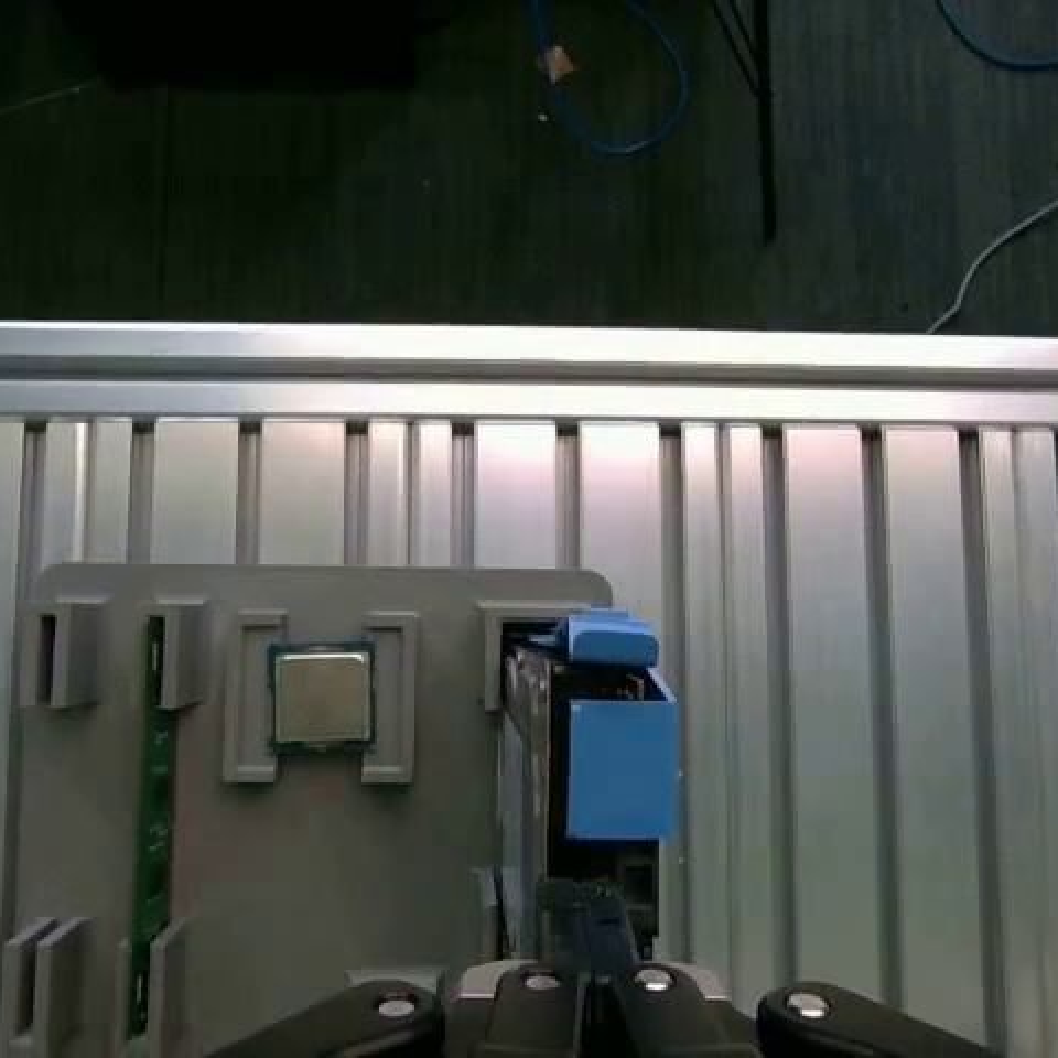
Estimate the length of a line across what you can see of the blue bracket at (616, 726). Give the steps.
Physical span ≈ 2.2 cm
Opposite edges: (569, 735), (678, 715)
Span in the image = sqrt((678 - 569)^2 + (735 - 715)^2) = 111 px
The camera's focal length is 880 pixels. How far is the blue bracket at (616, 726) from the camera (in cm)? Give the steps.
Distance from the camera = focal length * physical span / span in the image = 880 * 2.2 / 111 = 17.4 cm
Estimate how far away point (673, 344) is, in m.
0.34
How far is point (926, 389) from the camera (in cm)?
34.6
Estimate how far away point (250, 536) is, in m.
0.32
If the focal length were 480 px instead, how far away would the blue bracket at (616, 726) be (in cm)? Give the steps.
Distance from the camera = focal length * physical span / span in the image = 480 * 2.2 / 111 = 9.5 cm
